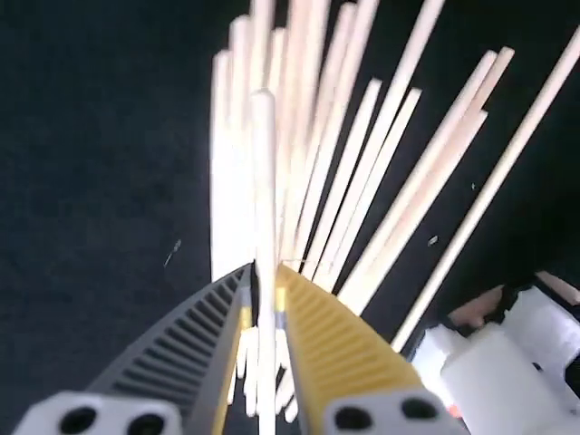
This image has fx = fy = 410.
(1) distance camera the single chopstick located at x=263, y=163
A rough figure will do.
Solution: 113 millimetres
(2) Which of these is closer to the viewer: the surface at x=277, y=28 or the surface at x=578, y=135?
Solution: the surface at x=277, y=28
(3) How far back from the lens is the surface at x=130, y=89? A rough figure will do.
Solution: 128 millimetres
(4) Where along the depth axis is the surface at x=510, y=184, counting from the camera? A rough figure will do.
Solution: 181 millimetres
(5) For this image, determine the depth of the surface at x=482, y=300. A rough figure will do.
Solution: 222 millimetres
(6) Estimate the distance between the camera and the surface at x=98, y=120. A rough figure will do.
Solution: 131 millimetres
